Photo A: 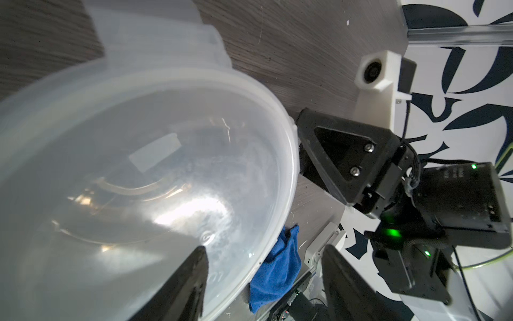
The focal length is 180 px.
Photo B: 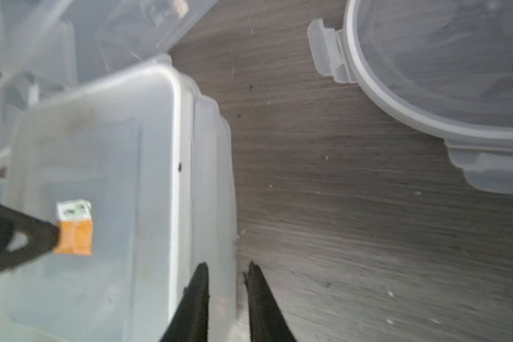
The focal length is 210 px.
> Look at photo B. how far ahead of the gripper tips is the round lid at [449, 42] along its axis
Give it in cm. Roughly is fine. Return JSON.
{"value_cm": 9}
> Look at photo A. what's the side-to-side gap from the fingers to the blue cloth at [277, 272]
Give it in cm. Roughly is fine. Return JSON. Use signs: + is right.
{"right_cm": 3}
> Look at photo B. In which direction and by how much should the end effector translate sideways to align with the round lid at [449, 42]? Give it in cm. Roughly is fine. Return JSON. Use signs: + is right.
{"right_cm": 13}
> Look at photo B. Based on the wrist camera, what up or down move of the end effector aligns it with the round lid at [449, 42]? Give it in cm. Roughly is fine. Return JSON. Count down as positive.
{"down_cm": -9}
